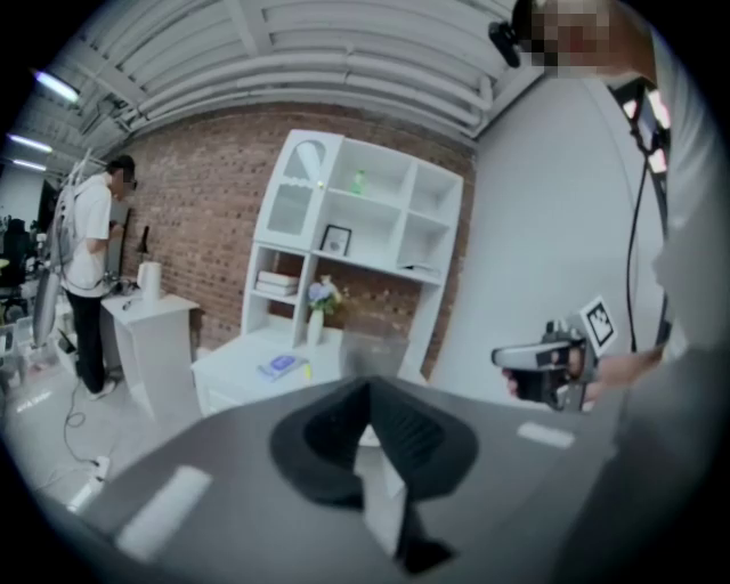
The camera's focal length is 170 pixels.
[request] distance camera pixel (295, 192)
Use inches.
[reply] Around 29.1 inches.
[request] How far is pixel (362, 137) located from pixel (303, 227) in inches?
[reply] Around 36.3 inches.
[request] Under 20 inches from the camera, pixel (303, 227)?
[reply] No.
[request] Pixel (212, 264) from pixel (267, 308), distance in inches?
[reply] Around 23.0 inches.
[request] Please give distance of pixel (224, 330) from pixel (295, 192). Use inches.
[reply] Around 44.1 inches.
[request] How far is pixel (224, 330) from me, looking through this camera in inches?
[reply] Around 42.1 inches.
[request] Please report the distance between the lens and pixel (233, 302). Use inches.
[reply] Around 41.7 inches.
